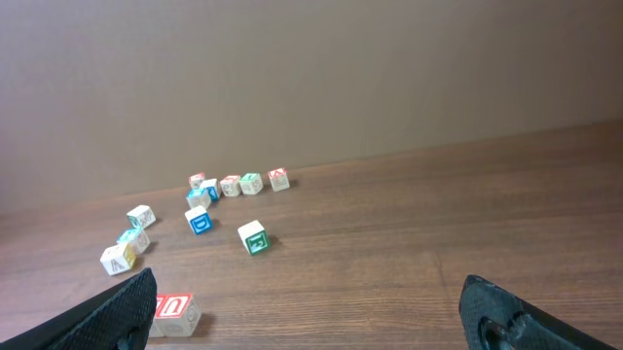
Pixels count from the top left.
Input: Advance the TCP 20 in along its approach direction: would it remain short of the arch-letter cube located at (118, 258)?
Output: No
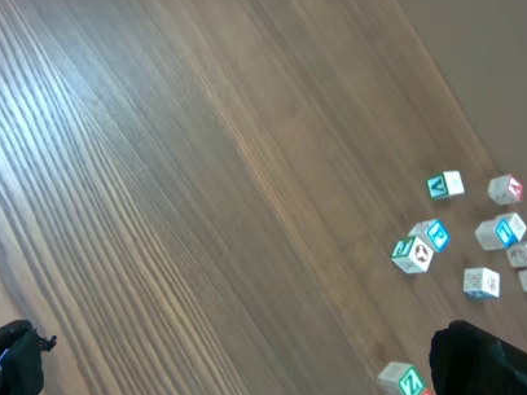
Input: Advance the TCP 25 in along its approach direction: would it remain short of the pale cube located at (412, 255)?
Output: No
